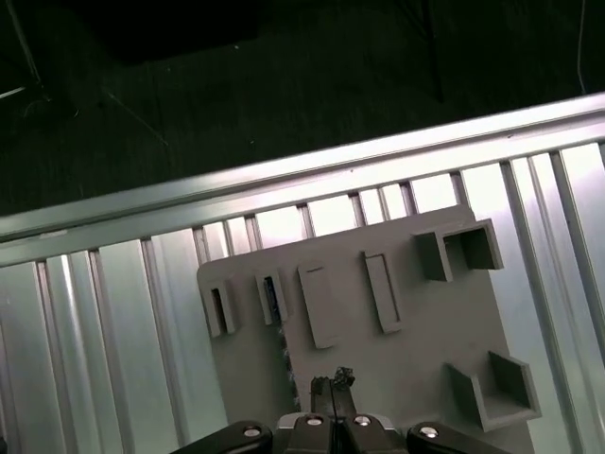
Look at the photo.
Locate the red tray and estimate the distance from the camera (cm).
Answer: This photo doesn't show any red tray.
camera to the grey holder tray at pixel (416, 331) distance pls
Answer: Maybe 26.8 cm.
